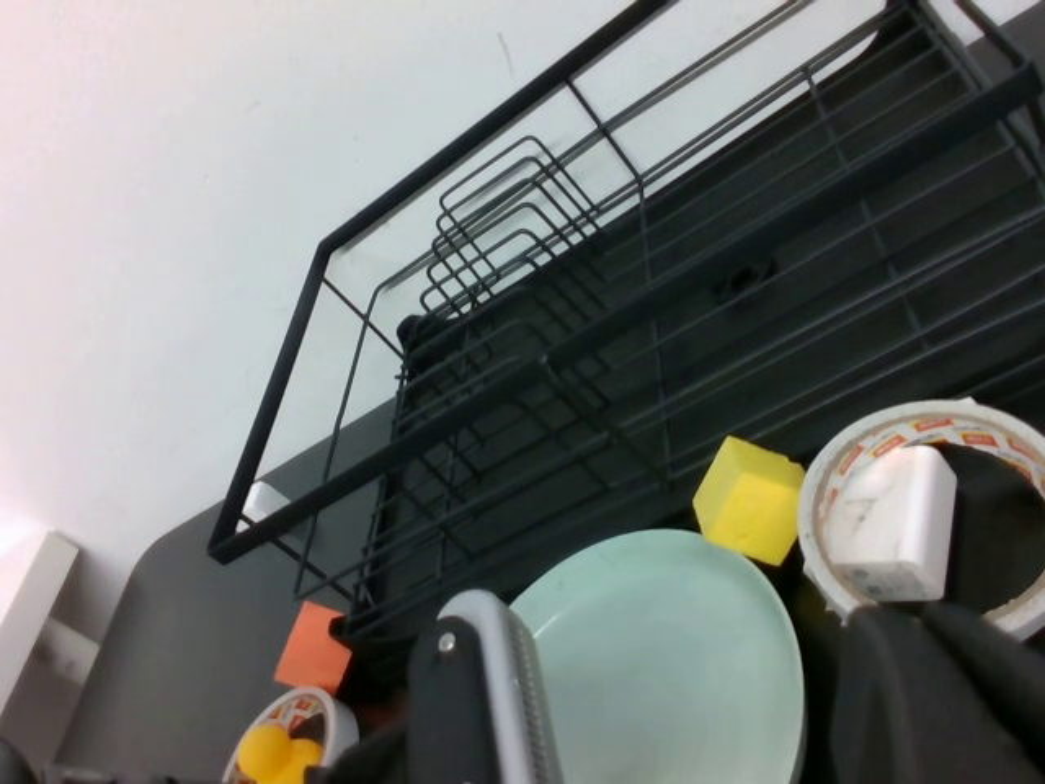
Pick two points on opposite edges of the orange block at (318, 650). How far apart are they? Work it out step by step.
Real size ≈ 4.4 cm
Endpoints: (305, 686), (333, 611)
Size in the image = √((333 − 305)² + (686 − 611)²) = 80 px
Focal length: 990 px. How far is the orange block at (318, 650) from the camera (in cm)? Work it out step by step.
Depth = focal length × real size / size in the image = 990 × 4.4 / 80 = 54.5 cm
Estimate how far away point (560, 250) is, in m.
0.740
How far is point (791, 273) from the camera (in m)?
0.554
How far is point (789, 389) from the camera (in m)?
0.499
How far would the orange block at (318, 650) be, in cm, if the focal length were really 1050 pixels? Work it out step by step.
Depth = focal length × real size / size in the image = 1050 × 4.4 / 80 = 57.8 cm
